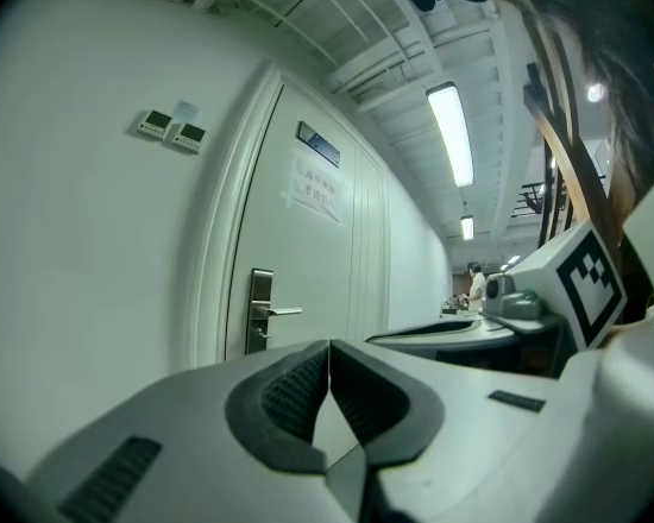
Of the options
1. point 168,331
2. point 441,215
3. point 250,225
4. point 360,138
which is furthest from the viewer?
point 441,215

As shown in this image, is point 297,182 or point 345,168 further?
point 345,168

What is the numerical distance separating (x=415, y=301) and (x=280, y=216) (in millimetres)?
1663

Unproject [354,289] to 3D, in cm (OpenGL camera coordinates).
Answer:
(14.3, -14.4, -91.2)

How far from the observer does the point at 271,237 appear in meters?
0.581

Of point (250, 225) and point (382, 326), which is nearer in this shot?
point (250, 225)

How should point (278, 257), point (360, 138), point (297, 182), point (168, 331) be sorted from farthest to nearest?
point (360, 138) → point (297, 182) → point (278, 257) → point (168, 331)

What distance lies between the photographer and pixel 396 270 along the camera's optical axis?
1.363 m

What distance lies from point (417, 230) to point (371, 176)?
3.685 feet

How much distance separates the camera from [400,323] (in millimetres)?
1394

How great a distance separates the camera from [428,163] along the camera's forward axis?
69.34 inches

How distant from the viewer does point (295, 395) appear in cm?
7.3

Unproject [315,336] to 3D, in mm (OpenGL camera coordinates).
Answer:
(-46, -307, -700)

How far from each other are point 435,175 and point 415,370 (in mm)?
2579

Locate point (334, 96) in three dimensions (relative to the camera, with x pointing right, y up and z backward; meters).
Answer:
(0.051, 1.092, -0.928)

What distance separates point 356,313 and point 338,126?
3.508ft

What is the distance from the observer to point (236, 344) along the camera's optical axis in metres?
0.470

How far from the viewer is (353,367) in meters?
0.083

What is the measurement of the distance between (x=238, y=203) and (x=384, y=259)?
947 mm

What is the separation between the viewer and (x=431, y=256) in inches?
93.34

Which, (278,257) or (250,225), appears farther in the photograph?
(278,257)

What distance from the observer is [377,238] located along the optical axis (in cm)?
112.6

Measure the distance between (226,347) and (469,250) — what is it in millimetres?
5162
